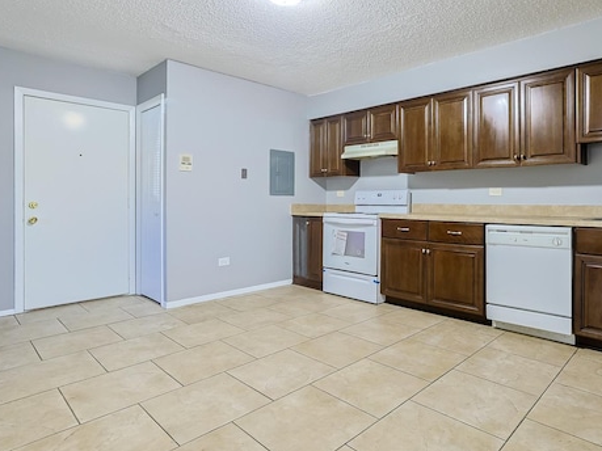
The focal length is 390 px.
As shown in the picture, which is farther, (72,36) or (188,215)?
(188,215)

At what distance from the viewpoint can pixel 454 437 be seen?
1758 millimetres

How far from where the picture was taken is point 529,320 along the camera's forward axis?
2.89 m

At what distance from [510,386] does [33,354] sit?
3.08m

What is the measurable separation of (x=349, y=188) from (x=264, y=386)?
317 centimetres

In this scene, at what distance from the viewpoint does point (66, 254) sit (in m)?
4.13

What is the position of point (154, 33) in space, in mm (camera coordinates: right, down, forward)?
(-1185, -1575, 3261)

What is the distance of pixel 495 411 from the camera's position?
1944 mm

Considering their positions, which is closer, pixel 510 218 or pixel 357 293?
pixel 510 218

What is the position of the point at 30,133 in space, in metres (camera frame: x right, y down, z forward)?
(-2.49, -0.87, 3.88)

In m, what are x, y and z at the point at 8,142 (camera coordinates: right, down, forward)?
(-2.60, -0.76, 3.77)

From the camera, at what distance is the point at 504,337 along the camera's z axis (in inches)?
115

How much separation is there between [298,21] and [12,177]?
9.63 feet

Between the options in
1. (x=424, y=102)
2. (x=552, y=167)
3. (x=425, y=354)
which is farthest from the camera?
(x=424, y=102)

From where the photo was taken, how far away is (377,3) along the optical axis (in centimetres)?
263

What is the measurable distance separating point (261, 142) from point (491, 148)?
8.28 ft

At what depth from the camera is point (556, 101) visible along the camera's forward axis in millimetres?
2907

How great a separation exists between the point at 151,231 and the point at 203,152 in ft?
3.20

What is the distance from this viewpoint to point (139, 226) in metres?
4.47

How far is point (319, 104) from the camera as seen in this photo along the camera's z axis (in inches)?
196

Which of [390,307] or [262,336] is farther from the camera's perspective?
[390,307]

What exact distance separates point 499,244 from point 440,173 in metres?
1.22

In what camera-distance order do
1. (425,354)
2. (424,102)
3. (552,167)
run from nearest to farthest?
(425,354), (552,167), (424,102)
